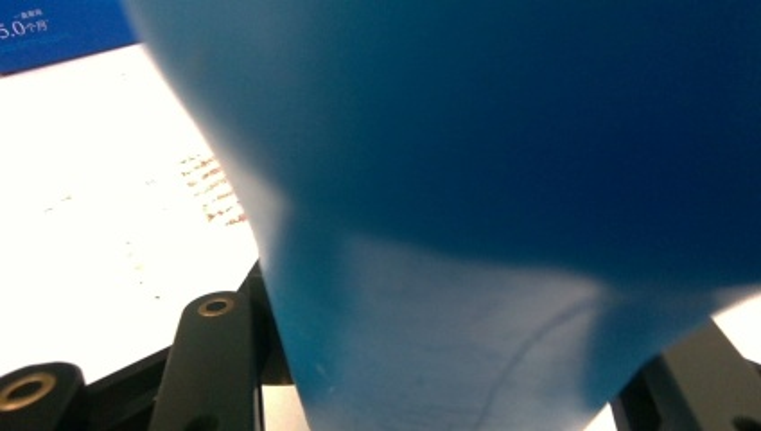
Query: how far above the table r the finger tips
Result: 7.5 cm.
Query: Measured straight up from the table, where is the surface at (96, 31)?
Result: 1.8 cm.
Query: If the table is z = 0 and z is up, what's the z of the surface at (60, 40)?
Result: 1.7 cm.
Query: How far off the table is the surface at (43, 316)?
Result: 0.0 cm.
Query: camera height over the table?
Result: 16.3 cm.
